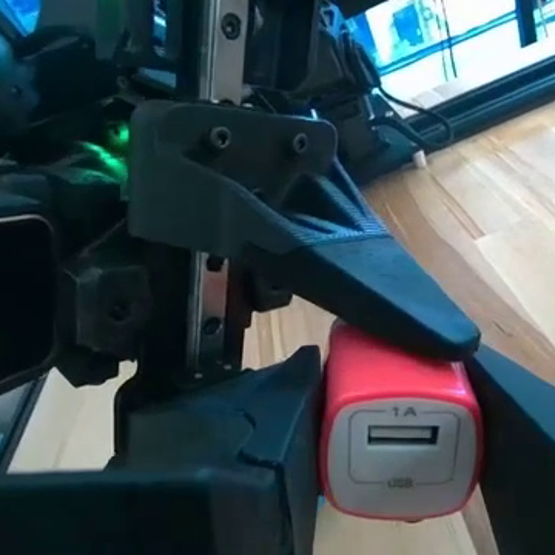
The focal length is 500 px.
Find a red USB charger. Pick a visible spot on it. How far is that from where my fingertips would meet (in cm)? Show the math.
Where the fingertips would meet: pixel (400, 363), depth ≈ 10.9 cm
Red USB charger: pixel (400, 409), depth ≈ 8.1 cm
Ahead = object depth − fingertip depth = 8.1 − 10.9 = -2.8 cm
Right of the fingertips ≈ -0.3 cm
Down from the fingertips ≈ 0.3 cm
Total distance = √(ahead² + right² + down²) = √((-2.8)² + (-0.3)² + 0.3²) = 2.8 cm
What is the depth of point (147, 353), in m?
0.138
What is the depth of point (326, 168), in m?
0.134
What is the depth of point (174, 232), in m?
0.108
